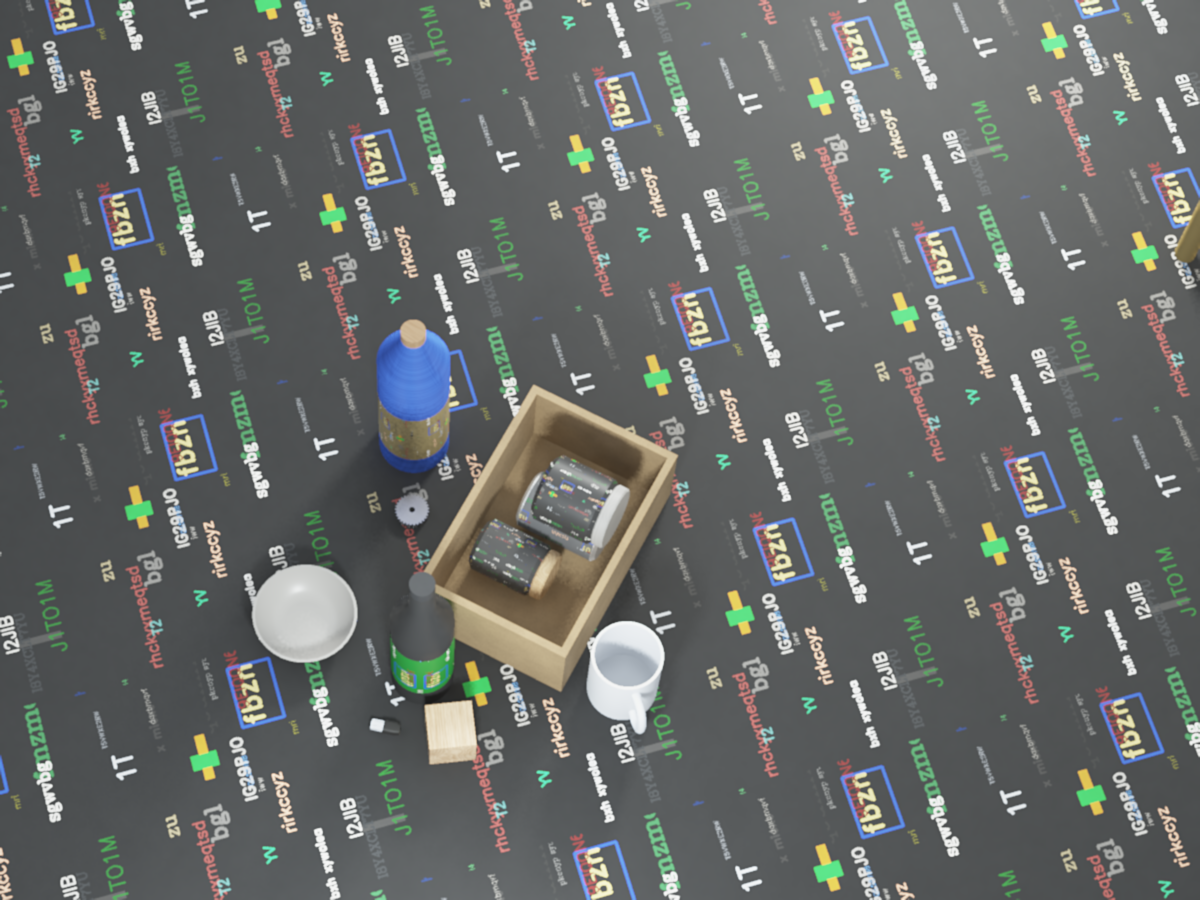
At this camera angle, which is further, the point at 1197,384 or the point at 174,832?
the point at 1197,384

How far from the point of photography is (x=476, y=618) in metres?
3.46

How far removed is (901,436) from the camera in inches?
145.88

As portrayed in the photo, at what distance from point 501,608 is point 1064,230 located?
3.040 feet

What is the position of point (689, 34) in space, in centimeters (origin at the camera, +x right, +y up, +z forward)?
(12.2, 56.7, 393.8)

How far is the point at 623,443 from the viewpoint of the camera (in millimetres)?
3569

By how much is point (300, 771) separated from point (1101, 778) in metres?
0.97

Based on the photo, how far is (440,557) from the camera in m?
3.47

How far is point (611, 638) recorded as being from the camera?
11.467 feet

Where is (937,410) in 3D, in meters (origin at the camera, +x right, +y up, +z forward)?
(0.435, 0.051, 3.723)

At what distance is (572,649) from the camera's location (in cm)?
345.5

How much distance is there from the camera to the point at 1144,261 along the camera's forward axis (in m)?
3.83

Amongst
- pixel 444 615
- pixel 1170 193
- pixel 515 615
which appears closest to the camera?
pixel 444 615

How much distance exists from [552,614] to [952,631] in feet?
1.64

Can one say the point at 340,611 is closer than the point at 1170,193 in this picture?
Yes

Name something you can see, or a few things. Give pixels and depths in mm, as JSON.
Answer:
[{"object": "plug", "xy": [386, 727], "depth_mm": 3492}, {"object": "bottle", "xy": [422, 642], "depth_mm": 3342}]

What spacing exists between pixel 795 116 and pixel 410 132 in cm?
51.9

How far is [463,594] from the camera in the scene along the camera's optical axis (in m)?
3.58
